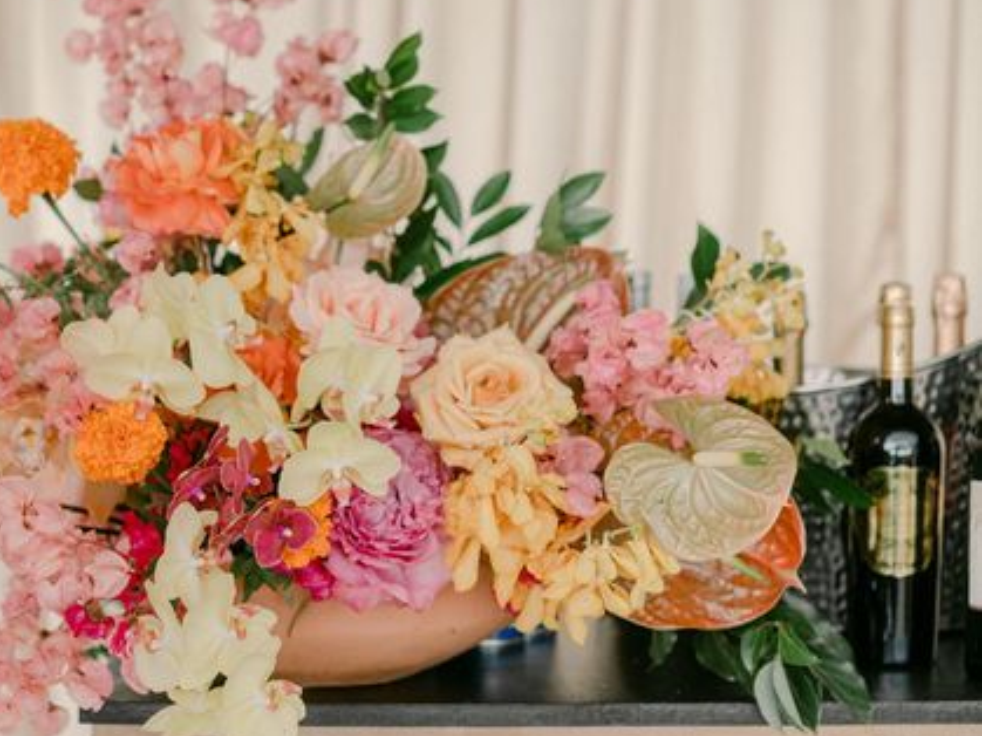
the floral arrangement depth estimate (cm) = 143
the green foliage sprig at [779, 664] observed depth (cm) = 161
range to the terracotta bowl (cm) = 162
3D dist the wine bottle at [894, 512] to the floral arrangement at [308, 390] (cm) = 56
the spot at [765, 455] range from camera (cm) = 153
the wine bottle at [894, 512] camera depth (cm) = 172
